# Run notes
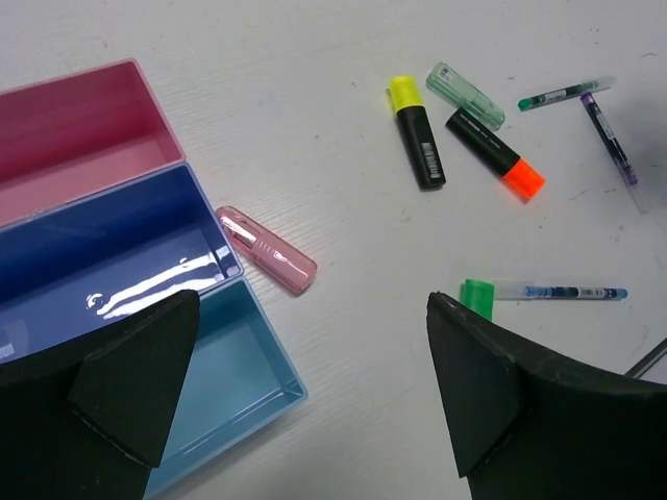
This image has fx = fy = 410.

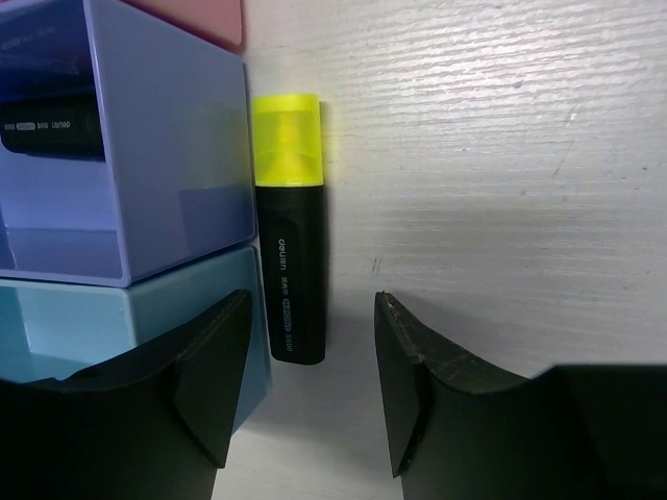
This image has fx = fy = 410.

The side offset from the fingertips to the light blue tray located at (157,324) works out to 4.4 centimeters to the left.
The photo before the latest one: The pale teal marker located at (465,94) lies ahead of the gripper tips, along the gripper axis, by 28.0 centimeters.
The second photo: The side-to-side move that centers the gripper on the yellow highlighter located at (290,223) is 0.8 centimeters to the left.
